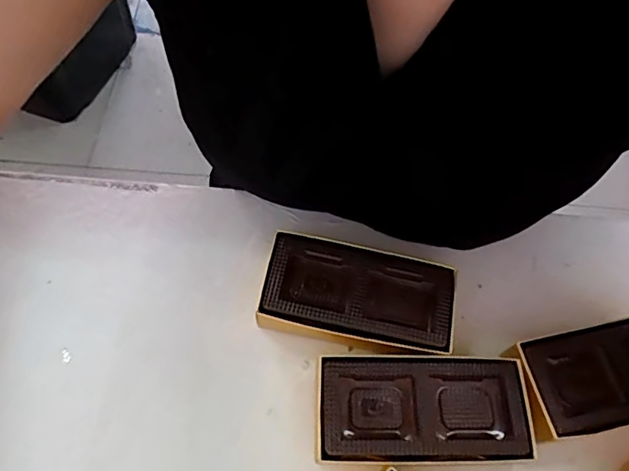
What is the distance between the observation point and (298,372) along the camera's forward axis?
31.2cm

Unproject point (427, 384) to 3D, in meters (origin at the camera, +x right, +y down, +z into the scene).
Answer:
(0.063, 0.084, 0.287)

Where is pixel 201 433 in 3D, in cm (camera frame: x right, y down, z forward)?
(-6.5, 11.4, 29.4)

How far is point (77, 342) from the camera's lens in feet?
1.04

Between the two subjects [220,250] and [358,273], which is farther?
[220,250]

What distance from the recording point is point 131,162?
4.294 feet

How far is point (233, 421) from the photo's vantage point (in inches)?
11.71

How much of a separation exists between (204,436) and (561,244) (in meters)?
0.27

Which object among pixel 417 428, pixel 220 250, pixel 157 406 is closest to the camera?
pixel 417 428

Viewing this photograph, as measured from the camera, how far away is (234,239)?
1.163 feet

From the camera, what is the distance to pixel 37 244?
0.34m

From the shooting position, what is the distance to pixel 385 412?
0.28 m

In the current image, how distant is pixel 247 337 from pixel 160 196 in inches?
4.81

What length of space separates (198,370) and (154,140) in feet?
3.72

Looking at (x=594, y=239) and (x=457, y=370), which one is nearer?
(x=457, y=370)

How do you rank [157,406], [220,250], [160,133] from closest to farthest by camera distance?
[157,406] < [220,250] < [160,133]

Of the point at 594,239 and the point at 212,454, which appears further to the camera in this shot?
the point at 594,239

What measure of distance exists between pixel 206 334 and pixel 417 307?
0.438 ft

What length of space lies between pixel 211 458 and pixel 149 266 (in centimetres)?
13.1

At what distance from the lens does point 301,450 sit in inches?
11.49

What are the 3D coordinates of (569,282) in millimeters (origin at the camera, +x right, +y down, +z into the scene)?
(172, 32, 346)

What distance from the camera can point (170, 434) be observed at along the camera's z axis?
0.961 feet

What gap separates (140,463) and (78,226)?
16.3 cm
